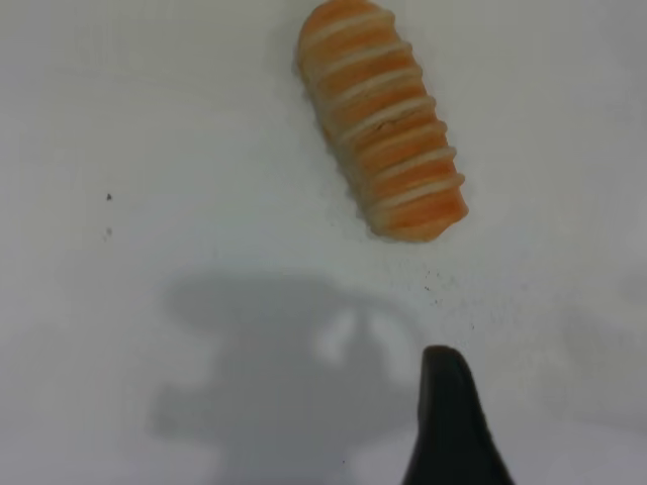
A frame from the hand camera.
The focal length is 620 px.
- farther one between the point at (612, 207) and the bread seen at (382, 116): The point at (612, 207)
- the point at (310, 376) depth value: 34 cm
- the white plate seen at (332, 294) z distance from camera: No white plate in view
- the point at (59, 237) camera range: 34 cm
